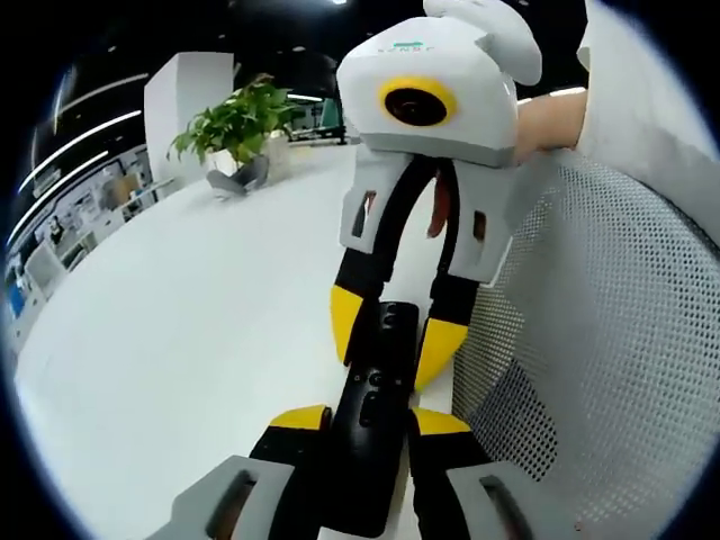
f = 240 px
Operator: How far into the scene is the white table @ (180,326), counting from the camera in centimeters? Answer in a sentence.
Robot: Relative to the camera, the white table @ (180,326) sits at a depth of 16.7 centimetres.
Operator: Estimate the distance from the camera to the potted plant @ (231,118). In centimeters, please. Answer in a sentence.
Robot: The potted plant @ (231,118) appears at a camera distance of 39.6 centimetres.
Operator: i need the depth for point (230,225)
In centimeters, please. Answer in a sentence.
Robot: Point (230,225) lies at roughly 33.7 centimetres from the camera.
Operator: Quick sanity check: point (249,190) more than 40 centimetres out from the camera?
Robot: Yes
